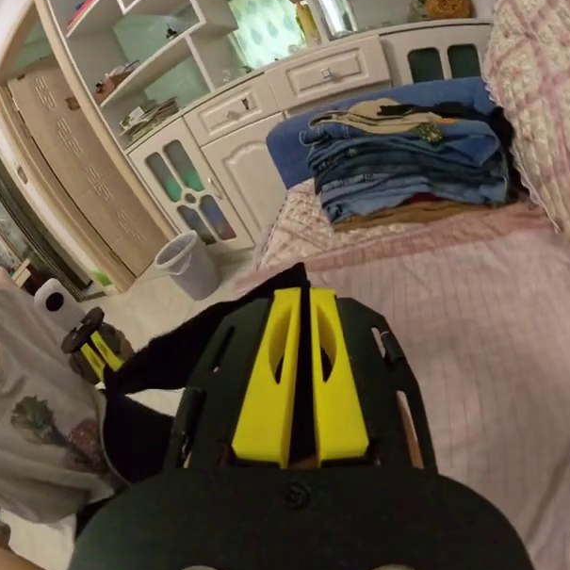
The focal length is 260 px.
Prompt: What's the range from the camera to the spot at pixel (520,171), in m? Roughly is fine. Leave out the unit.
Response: 0.39

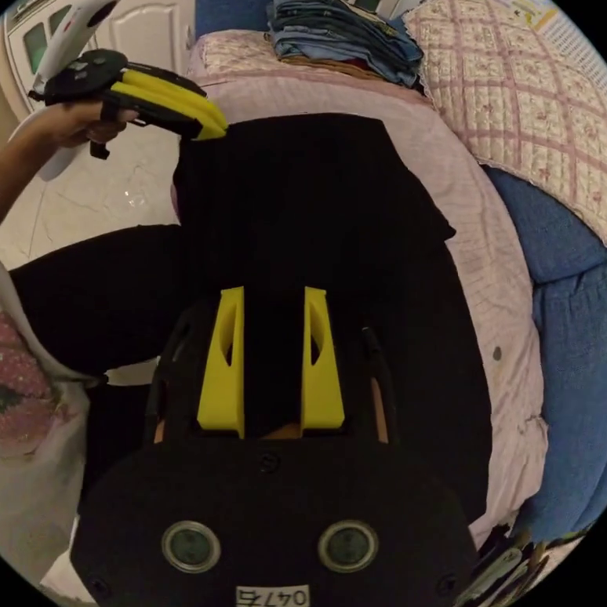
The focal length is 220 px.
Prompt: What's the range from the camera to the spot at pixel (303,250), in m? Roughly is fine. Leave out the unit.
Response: 0.26

